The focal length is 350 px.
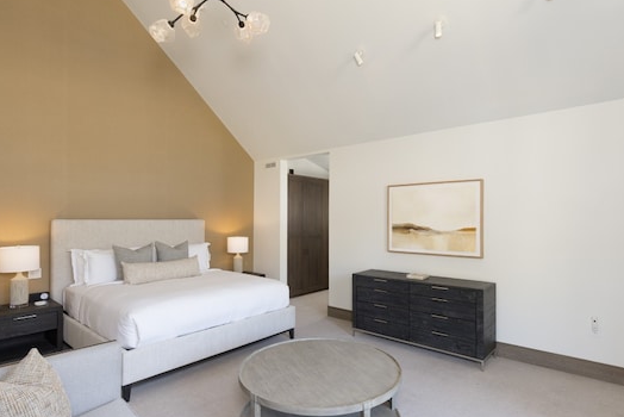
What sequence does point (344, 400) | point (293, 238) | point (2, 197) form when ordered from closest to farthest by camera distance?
1. point (344, 400)
2. point (2, 197)
3. point (293, 238)

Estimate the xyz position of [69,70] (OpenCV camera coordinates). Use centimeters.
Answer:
(-280, -159, 413)

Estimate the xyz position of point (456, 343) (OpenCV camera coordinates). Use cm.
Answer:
(142, 132, 335)

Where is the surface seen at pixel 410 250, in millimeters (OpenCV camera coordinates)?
(1201, 518, 4213)

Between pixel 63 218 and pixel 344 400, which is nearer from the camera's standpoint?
pixel 344 400

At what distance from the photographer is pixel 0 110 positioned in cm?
365

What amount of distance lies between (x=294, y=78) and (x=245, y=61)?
685 millimetres

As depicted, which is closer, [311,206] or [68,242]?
[68,242]

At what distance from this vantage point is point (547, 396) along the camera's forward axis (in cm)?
272

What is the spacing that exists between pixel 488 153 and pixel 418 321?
192cm

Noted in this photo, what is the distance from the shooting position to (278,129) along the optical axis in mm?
5171

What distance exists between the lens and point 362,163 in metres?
4.73

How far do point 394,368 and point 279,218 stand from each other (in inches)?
143

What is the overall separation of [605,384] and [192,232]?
4940 millimetres

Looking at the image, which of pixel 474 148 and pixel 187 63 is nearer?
pixel 474 148

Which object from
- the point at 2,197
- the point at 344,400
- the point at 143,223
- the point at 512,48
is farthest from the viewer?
the point at 143,223

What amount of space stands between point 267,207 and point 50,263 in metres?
2.99

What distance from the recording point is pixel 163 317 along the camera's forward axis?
2.89 meters

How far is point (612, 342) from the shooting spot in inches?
116

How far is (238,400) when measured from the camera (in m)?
2.68

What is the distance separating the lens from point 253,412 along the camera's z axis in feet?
7.09

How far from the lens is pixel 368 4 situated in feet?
10.2

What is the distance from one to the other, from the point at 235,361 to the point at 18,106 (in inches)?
138
